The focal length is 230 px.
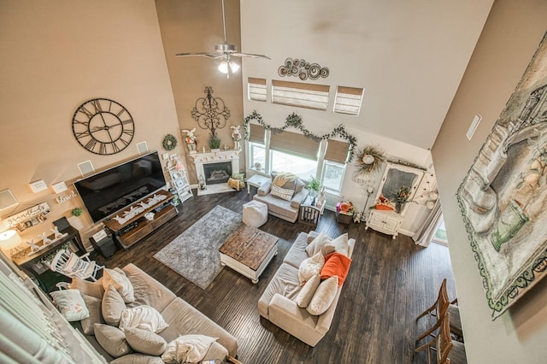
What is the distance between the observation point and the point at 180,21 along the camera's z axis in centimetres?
476

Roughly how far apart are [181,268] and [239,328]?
1623 millimetres

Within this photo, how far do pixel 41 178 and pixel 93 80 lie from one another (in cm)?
187

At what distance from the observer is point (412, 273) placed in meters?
4.47

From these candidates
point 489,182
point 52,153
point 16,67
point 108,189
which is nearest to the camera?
point 489,182

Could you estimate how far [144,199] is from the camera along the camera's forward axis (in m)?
5.24

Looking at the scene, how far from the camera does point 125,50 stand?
4.34 metres

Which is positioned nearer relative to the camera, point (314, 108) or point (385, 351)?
point (385, 351)

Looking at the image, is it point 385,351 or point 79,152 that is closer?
point 385,351

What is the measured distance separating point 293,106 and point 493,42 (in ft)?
11.2

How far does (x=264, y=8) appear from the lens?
4.62 metres

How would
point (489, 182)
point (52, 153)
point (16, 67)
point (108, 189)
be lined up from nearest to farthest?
point (489, 182)
point (16, 67)
point (52, 153)
point (108, 189)

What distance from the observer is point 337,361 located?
3.19m

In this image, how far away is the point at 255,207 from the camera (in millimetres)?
5262

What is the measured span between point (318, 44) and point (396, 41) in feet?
4.58

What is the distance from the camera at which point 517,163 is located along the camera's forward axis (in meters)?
1.46

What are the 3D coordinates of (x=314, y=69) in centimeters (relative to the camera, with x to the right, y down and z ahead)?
(86, -234, 472)

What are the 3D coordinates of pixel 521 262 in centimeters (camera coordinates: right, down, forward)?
(131, 43, 120)

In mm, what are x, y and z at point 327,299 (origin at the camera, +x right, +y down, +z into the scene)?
(722, 1564, 3016)

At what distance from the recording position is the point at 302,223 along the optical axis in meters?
5.58

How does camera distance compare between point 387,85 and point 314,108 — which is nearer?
point 387,85

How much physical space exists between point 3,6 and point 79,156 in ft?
7.15

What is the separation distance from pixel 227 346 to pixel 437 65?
5.31 meters
